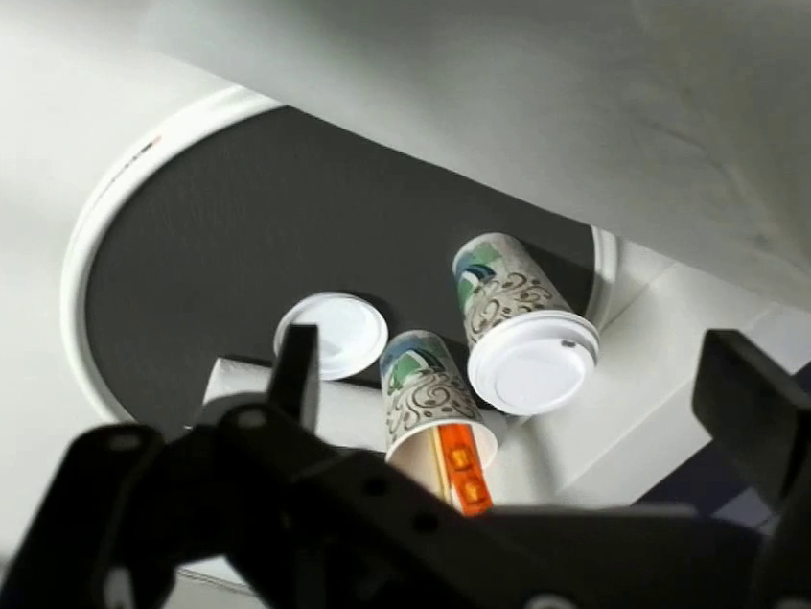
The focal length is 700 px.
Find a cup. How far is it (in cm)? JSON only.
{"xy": [533, 339], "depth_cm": 45.2}
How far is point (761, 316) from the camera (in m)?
0.560
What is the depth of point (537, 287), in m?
0.489
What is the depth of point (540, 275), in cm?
50.8
